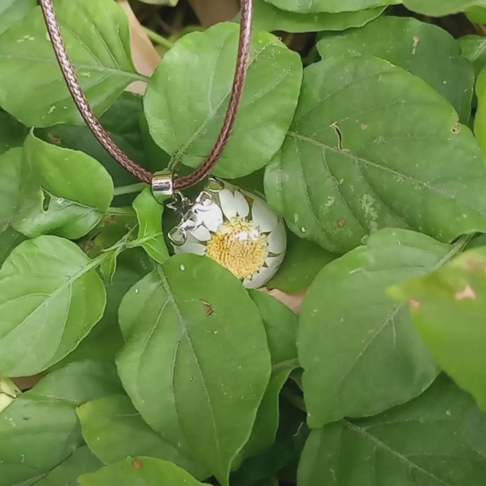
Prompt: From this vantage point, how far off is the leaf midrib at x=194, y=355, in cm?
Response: Approximately 19.6 centimetres

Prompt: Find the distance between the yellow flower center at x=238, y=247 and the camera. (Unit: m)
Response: Approximately 0.210 metres

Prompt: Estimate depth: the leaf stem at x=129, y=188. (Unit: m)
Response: Approximately 0.220 metres

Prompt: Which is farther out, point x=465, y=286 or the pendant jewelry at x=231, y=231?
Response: The pendant jewelry at x=231, y=231

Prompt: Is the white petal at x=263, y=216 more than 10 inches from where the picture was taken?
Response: No

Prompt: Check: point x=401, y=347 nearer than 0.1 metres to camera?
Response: No

